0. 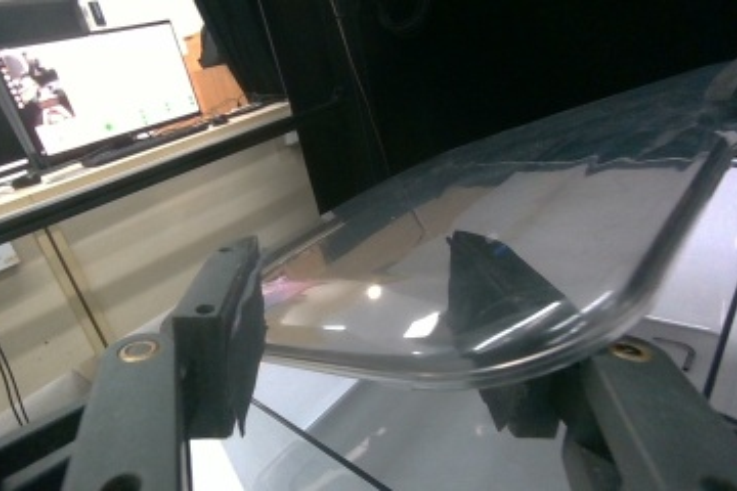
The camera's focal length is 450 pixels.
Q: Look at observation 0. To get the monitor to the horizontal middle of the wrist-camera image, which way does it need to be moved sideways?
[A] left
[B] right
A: B
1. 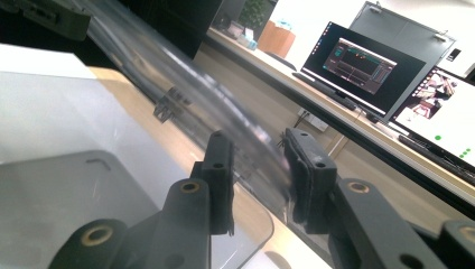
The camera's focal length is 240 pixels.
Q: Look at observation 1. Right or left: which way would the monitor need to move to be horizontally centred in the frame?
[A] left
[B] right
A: A
